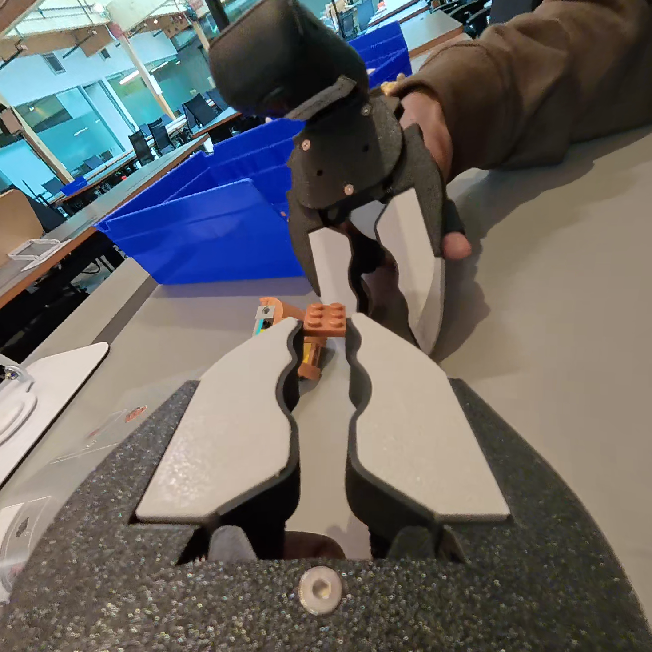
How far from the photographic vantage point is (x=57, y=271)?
1778 mm

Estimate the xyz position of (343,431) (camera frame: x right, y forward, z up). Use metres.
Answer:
(0.010, 0.201, -0.062)

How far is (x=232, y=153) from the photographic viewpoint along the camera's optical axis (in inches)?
21.08

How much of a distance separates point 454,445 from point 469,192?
0.33 meters

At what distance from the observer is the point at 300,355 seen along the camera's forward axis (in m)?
0.12

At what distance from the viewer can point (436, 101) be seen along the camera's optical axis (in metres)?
0.27

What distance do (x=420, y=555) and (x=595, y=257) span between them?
241 mm

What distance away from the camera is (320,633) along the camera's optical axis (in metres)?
0.04

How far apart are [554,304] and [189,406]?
0.21 m

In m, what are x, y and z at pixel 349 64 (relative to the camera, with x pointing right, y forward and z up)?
(0.012, 0.188, 0.130)

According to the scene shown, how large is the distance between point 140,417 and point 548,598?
271 millimetres

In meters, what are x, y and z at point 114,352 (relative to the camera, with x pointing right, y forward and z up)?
(-0.242, 0.407, -0.033)

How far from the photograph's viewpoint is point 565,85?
11.40 inches

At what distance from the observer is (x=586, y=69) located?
0.943ft

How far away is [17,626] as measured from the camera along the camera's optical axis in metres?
0.05

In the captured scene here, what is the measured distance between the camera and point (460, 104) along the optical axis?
10.92 inches
